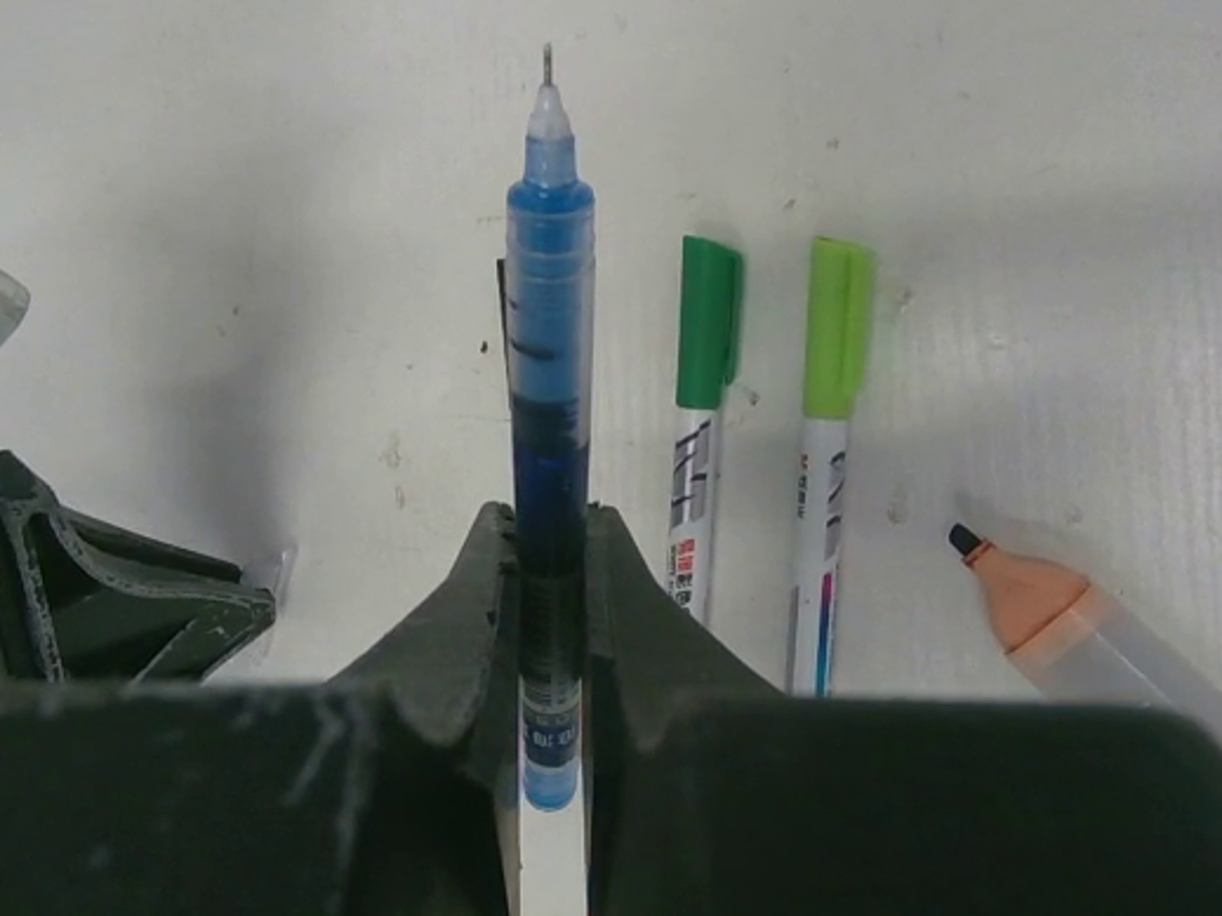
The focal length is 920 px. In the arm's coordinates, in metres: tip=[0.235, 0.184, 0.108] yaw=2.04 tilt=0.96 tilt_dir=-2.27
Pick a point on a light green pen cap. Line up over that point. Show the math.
Light green pen cap: pixel (841, 267)
Spot straight below the gripper: (738, 483)
Gap right in the picture ≈ 0.028 m
Gap up in the picture ≈ 0.050 m
Picture right, in the arm's axes = (cos(yaw), sin(yaw)) = (cos(2.04), sin(2.04)) = (-0.452, 0.892)
Picture up, in the arm's axes = (-sin(yaw), cos(yaw)) = (-0.892, -0.452)
Move = gap right × picture right + gap up × picture up = 0.028 × (-0.452, 0.892) + 0.050 × (-0.892, -0.452) = (-0.057, 0.002) m
Goal = tip + move = (0.235, 0.184) + (-0.057, 0.002) = (0.178, 0.186) m
Distance to move = √((-0.057)² + 0.002²) = 0.057 m
Lined up already (within 0.02 m)? 0.057 ≥ 0.02, so no
